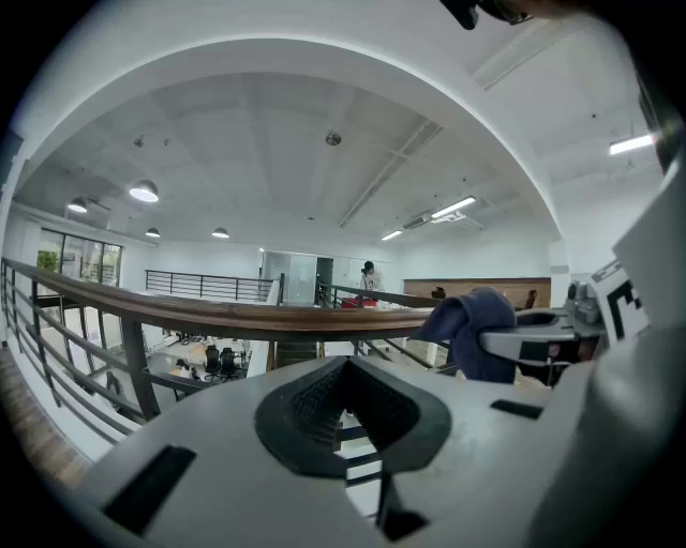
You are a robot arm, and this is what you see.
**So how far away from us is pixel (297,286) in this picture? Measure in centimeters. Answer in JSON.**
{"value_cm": 797.5}

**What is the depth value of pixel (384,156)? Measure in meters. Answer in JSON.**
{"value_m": 2.760}

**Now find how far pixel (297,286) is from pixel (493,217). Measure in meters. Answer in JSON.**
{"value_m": 8.187}

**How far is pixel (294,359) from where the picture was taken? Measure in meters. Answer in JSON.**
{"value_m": 4.332}

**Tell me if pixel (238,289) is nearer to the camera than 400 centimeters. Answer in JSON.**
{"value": false}

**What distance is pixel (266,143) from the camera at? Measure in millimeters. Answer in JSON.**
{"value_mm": 2475}

